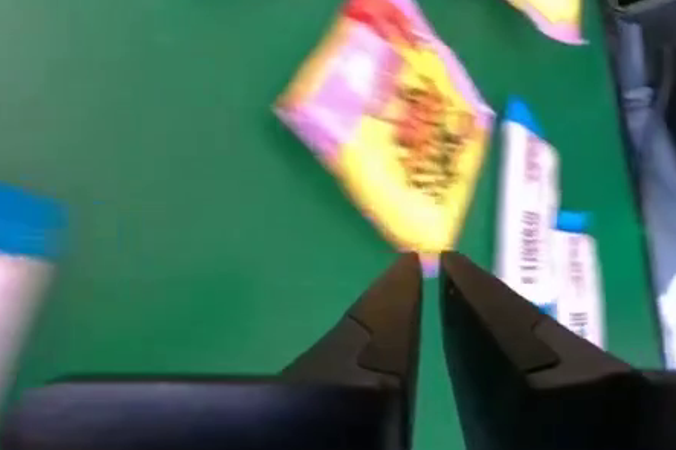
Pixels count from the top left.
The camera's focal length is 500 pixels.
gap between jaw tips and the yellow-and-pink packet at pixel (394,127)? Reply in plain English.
Straight-line range from the fingertips to the yellow-and-pink packet at pixel (394,127): 58 millimeters.
